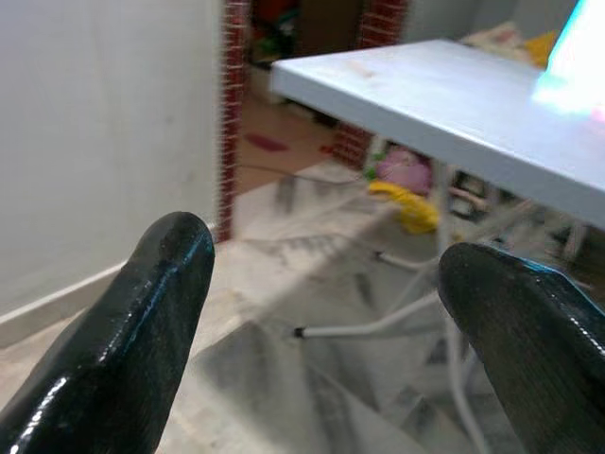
**Question:** Find the depth of the spot at pixel 467,270. (Unit: cm) Tell me briefly.
**Answer:** Somewhere near 9.6 centimeters.

**Question:** What's the distance between the spot at pixel 411,399 and the spot at pixel 149,306 in cm? Answer in a sentence.
**Answer:** I get 101.5 centimeters.

**Question:** What's the distance between the spot at pixel 467,270 and the spot at pixel 211,338 in cm? Answer in a sentence.
**Answer:** It comes to 99.3 centimeters.

**Question:** please estimate depth for the spot at pixel 261,335
(Unit: cm) Tell me briefly.
**Answer:** Maybe 104.1 centimeters.

**Question:** What distance separates the spot at pixel 149,306 from the camera in cm? Tell me briefly.
**Answer:** Roughly 6.8 centimeters.

**Question:** From the camera, how far is the spot at pixel 411,399 in cm? Tell me briefly.
**Answer:** Roughly 95.2 centimeters.

**Question:** What distance is the spot at pixel 568,334 from the camera at in cm? Tell me briefly.
**Answer:** Maybe 6.5 centimeters.

